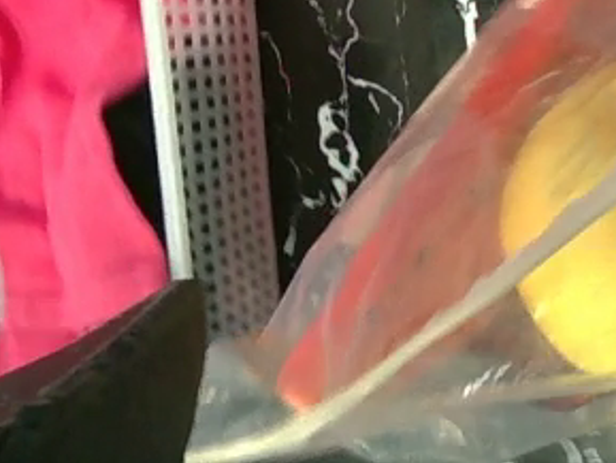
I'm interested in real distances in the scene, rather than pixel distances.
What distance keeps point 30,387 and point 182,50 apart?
321 mm

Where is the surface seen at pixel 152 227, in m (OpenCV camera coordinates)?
(-0.073, -0.002, 0.414)

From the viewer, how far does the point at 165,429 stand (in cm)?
13.2

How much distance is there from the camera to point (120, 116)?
41.6 cm

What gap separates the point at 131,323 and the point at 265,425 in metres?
0.09

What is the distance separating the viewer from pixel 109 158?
40.5cm

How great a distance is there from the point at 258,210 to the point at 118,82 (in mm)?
109

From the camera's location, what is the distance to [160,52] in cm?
38.2

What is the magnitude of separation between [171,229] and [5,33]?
0.766ft

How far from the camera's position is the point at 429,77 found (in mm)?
413

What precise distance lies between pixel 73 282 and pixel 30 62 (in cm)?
17.5

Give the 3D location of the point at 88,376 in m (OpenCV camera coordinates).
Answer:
(-0.026, 0.017, 0.105)

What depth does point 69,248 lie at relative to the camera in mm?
454

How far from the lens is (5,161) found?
21.83 inches

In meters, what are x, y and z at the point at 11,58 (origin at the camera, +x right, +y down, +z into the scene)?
(-0.188, -0.111, 0.559)

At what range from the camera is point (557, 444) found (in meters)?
0.41

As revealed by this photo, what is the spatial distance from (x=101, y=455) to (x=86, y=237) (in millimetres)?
337

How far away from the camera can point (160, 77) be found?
0.39 meters
